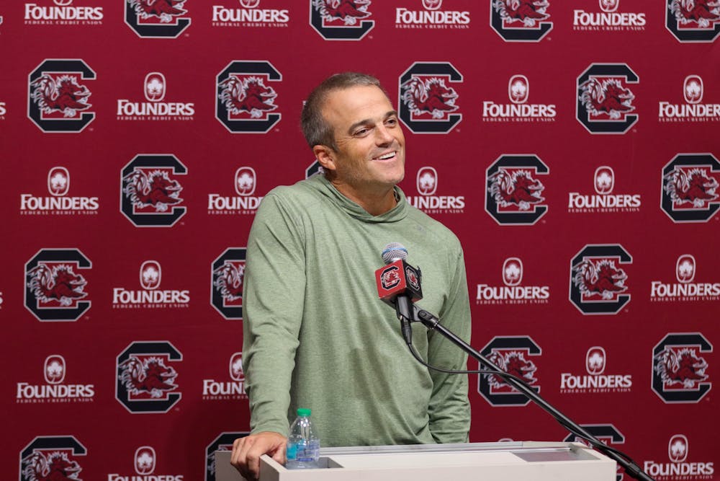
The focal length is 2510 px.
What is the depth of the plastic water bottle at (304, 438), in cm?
441.0
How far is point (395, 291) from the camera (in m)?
4.489
